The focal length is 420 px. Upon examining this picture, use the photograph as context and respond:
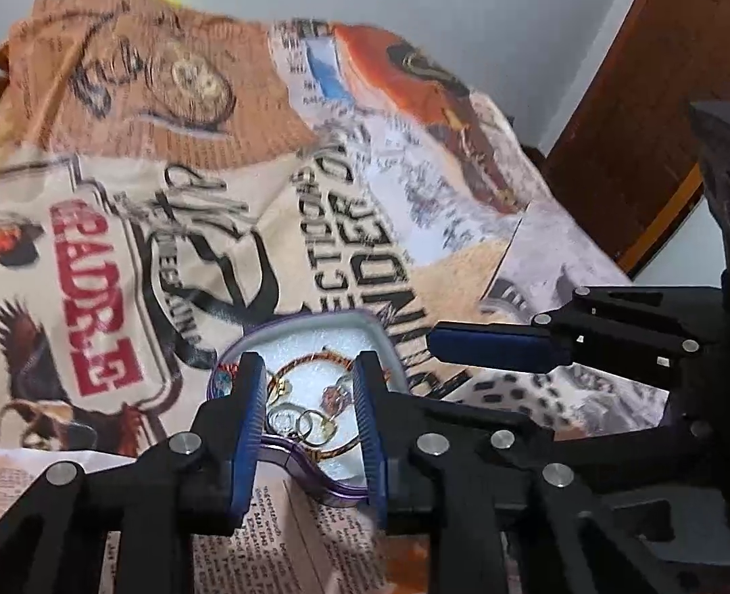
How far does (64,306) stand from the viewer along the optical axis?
17.8 centimetres

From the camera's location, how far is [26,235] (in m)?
0.190

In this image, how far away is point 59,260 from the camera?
19.2 centimetres

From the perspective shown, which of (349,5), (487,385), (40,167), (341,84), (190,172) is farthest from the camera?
(349,5)

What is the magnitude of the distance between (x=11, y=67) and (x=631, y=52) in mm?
2308

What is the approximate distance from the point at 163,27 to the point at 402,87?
386 millimetres

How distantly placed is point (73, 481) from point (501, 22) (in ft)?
6.270

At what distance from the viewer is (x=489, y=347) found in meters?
0.159

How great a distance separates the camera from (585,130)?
6.020 ft

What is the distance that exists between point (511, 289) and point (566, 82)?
214.0 cm

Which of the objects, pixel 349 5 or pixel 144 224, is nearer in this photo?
pixel 144 224

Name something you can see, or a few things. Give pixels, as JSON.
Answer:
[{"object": "purple-rimmed jewelry box", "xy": [382, 343]}, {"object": "wooden door", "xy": [703, 49]}]

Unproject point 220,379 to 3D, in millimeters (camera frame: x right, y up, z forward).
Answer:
(-67, -40, 185)

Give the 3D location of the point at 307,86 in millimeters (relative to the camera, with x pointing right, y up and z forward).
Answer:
(-83, 322, 576)

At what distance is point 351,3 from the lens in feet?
3.827

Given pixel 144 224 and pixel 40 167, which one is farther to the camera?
pixel 40 167

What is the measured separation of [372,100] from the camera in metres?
0.600

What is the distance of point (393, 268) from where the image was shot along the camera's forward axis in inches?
11.94
